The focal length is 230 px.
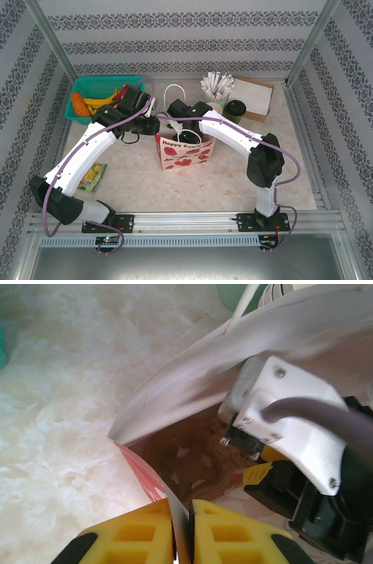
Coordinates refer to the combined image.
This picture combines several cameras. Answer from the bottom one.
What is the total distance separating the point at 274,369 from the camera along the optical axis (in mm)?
124

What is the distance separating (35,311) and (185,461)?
293mm

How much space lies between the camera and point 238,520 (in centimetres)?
7.2

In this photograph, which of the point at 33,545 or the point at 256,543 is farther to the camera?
the point at 33,545

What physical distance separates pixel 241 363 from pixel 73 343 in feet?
0.894

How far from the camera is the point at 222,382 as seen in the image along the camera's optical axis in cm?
15.8

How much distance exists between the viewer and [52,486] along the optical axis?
298 mm

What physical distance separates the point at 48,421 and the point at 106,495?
12.7 centimetres

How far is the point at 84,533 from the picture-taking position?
6.5 cm

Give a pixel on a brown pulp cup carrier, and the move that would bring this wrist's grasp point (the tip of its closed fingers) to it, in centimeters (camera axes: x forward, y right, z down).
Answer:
[192, 453], offset (22.9, 1.3, 0.4)

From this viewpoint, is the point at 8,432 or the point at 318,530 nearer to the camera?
the point at 318,530

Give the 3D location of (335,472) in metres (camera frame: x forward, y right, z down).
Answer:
(0.124, 0.084, 0.025)

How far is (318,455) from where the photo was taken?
0.121m

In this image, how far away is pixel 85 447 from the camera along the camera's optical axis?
0.312m

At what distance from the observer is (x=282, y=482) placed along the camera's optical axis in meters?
0.145

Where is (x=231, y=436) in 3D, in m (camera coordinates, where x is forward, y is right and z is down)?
(0.134, 0.029, 0.007)

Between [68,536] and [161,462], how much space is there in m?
0.154

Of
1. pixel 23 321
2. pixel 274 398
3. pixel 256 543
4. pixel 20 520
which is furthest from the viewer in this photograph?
pixel 23 321
